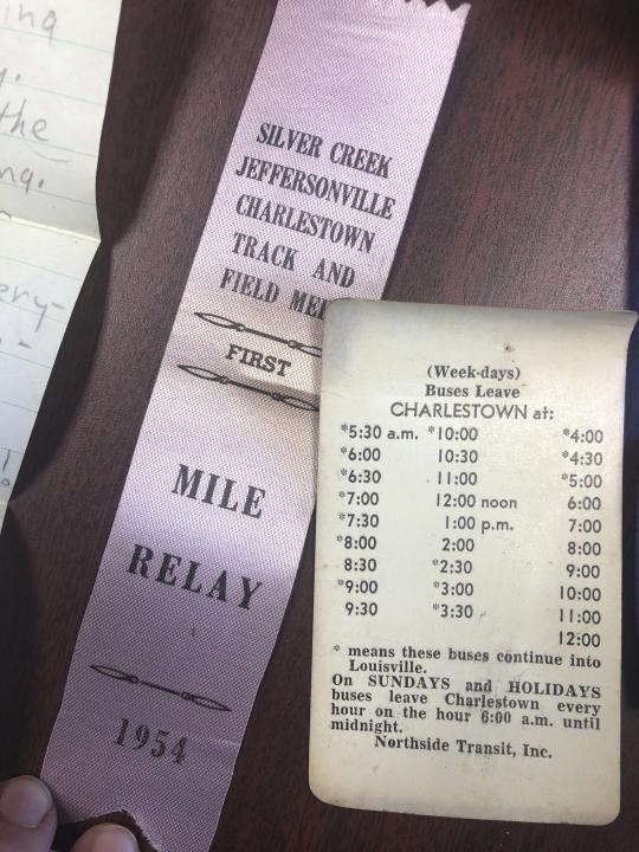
pixel <12, 308> depth value:
225 millimeters.
distance camera to the yellowed paper at <470, 561>:
220 millimeters.
sensor-to-pixel <507, 520> distance:
220 millimeters.
depth of pixel <96, 365>:
226 millimeters.
camera range to pixel <473, 193>:
223 millimeters.
